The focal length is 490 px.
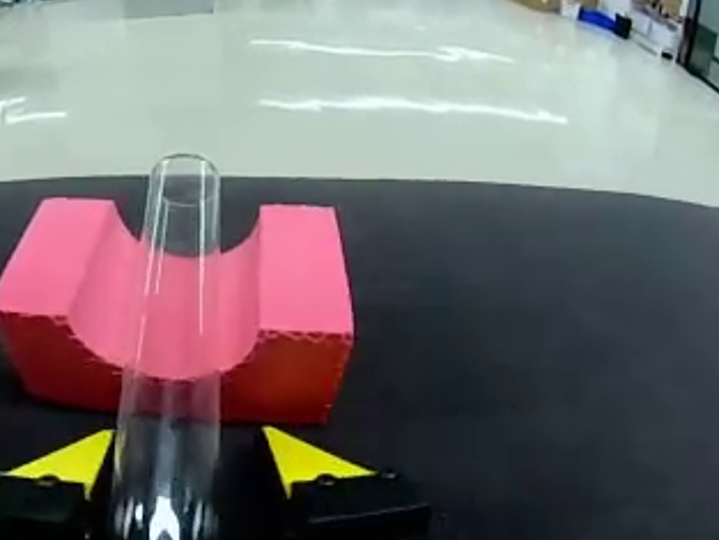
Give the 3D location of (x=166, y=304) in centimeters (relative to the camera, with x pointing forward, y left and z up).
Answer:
(9.8, 4.1, -0.8)

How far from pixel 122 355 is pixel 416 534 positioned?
0.239ft

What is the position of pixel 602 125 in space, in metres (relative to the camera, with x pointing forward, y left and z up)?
(2.630, -1.560, 0.828)

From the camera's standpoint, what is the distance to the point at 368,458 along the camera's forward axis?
4.56 inches

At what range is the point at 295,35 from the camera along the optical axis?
111.31 inches

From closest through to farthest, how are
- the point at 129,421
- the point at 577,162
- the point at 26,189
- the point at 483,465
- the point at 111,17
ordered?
the point at 129,421
the point at 483,465
the point at 26,189
the point at 577,162
the point at 111,17

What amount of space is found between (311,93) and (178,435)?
2.324m

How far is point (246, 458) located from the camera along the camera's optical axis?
0.342 feet

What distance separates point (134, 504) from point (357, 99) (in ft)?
7.630

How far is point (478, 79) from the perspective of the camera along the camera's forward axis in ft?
8.864

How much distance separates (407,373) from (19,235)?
0.147 metres

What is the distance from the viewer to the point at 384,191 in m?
0.204

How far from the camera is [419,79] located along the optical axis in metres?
2.561

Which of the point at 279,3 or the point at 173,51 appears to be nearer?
the point at 173,51

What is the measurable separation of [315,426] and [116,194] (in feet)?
0.408

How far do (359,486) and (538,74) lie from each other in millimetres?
3522

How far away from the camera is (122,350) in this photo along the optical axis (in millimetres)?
99

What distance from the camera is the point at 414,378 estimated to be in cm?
13.7

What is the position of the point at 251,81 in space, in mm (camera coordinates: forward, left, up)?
(2253, 497, 941)

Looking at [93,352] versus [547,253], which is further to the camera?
[547,253]

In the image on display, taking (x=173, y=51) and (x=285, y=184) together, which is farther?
(x=173, y=51)

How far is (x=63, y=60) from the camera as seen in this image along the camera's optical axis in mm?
2314

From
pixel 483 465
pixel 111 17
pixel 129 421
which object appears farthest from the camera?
pixel 111 17
